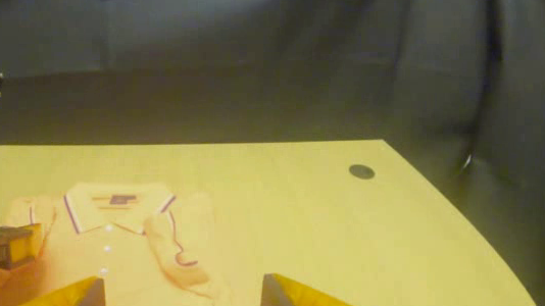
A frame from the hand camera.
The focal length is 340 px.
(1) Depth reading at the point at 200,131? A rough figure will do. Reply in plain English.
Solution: That's 0.68m.
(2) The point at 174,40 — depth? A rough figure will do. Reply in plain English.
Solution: 0.58m from the camera.
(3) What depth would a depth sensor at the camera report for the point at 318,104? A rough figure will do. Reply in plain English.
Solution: I'd estimate 0.72m.
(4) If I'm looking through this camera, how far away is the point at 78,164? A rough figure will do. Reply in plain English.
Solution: The point at 78,164 sits about 0.53m away.
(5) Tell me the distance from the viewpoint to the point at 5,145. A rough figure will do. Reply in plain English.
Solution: Estimated at 0.55m.
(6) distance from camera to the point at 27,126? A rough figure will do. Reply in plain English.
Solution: 0.56m.
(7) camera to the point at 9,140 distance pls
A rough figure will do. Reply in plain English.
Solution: Close to 0.55m.
